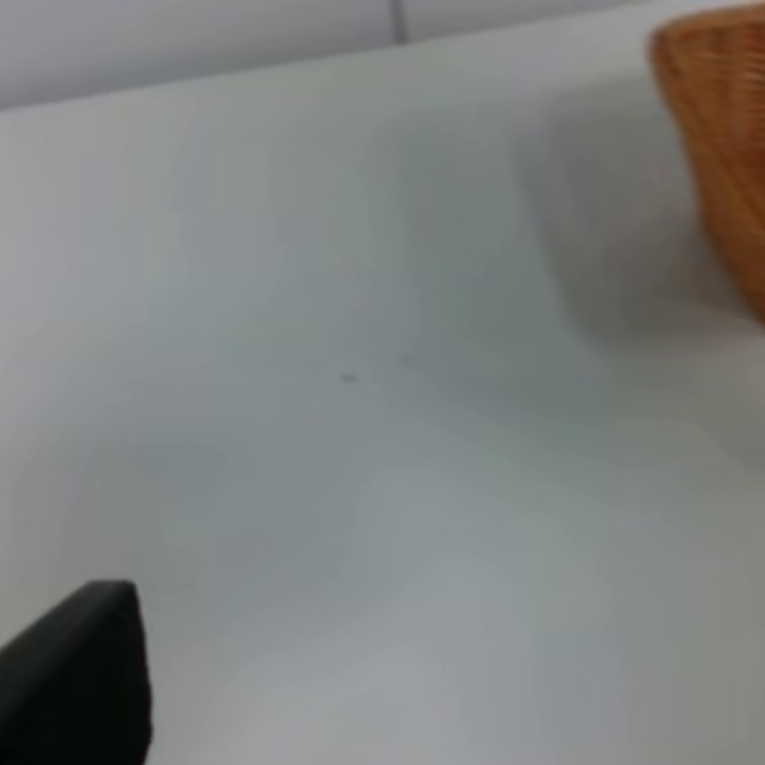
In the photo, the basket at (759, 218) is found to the right of the gripper.
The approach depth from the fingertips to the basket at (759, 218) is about thirty-two centimetres.
